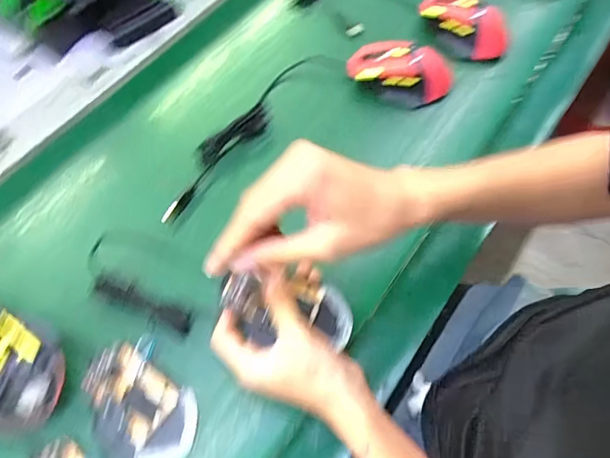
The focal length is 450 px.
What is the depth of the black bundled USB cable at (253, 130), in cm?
50.2
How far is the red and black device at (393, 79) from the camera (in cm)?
53.9
